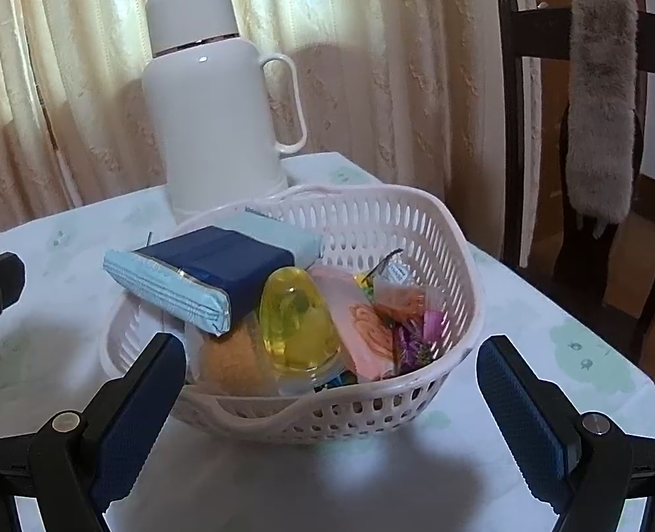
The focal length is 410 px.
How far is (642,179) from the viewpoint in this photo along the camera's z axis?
5.459ft

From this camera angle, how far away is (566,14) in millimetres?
471

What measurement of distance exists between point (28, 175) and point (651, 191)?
257.6cm

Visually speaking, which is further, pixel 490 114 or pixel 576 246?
pixel 490 114

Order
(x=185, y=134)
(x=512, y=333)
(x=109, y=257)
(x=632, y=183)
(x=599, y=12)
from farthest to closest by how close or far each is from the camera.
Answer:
1. (x=632, y=183)
2. (x=599, y=12)
3. (x=185, y=134)
4. (x=512, y=333)
5. (x=109, y=257)

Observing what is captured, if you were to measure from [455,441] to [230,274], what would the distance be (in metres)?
0.127

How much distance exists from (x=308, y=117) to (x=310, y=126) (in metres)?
0.023

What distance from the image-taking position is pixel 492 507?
5.48 inches

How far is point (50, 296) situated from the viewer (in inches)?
13.09

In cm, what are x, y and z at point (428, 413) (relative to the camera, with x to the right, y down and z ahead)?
(5.0, 7.4, 19.0)

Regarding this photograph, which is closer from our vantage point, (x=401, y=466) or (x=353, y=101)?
(x=401, y=466)

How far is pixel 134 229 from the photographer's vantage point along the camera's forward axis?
0.431 meters

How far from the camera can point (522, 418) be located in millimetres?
83

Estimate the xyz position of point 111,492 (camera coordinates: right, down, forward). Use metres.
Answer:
(-0.043, 0.047, 0.065)

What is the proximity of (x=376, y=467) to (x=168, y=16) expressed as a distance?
0.373 m

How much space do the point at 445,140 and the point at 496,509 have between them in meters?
1.115

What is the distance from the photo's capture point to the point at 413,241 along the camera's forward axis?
244 millimetres

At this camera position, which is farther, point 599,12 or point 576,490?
point 599,12

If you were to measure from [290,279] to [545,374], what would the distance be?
0.147 meters

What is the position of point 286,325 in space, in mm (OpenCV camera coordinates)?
(-16, 24, 165)

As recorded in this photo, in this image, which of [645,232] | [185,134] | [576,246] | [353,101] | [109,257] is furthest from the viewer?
[645,232]

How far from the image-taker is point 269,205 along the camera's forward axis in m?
0.260

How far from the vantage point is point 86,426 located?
69 millimetres
